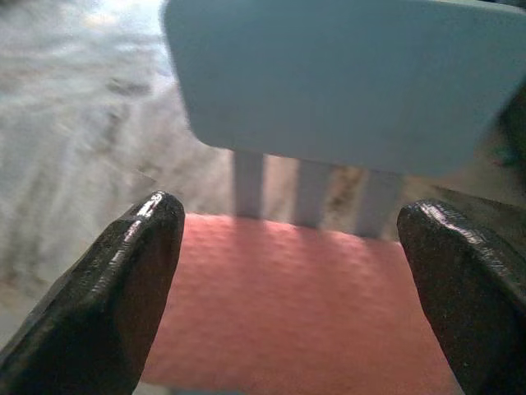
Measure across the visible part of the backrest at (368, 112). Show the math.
Physical size ≈ 34.8 cm
Edge pixels: (188, 112), (498, 112)
Apparent size = 498 - 188 = 310 px
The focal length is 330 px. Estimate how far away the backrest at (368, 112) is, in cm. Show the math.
Distance = focal length × physical size / apparent size = 330 × 34.8 / 310 = 37.0 cm
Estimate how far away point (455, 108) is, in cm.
35.3
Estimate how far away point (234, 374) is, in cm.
37.6
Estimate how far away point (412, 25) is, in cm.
31.3
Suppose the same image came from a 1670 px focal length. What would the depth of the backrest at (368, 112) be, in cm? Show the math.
Distance = focal length × physical size / apparent size = 1670 × 34.8 / 310 = 187.5 cm
